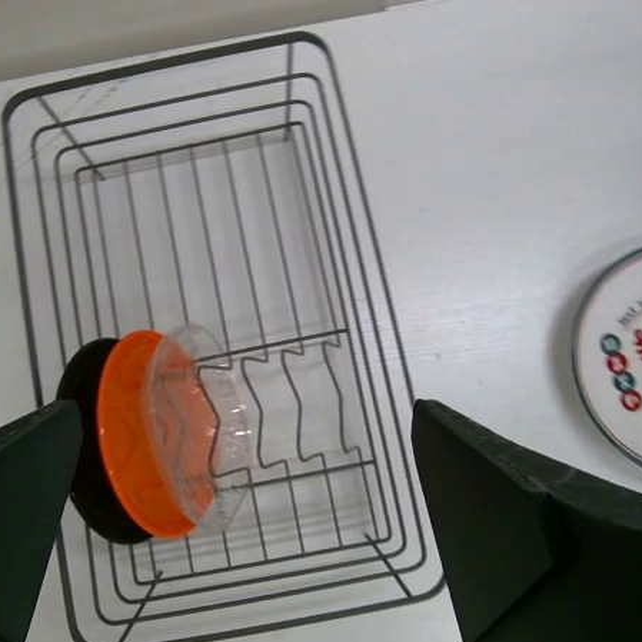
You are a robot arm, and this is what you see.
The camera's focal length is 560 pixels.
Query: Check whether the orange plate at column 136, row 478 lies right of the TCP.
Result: no
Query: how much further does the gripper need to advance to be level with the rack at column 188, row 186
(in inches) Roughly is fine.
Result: Around 14in forward.
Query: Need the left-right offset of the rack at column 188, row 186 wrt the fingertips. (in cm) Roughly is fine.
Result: Probably 6cm left.
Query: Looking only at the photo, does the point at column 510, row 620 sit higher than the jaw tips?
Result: No.
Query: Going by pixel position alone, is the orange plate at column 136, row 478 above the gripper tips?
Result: No.
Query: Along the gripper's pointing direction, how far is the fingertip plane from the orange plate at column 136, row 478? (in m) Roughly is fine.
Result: 0.08m in the pointing direction.
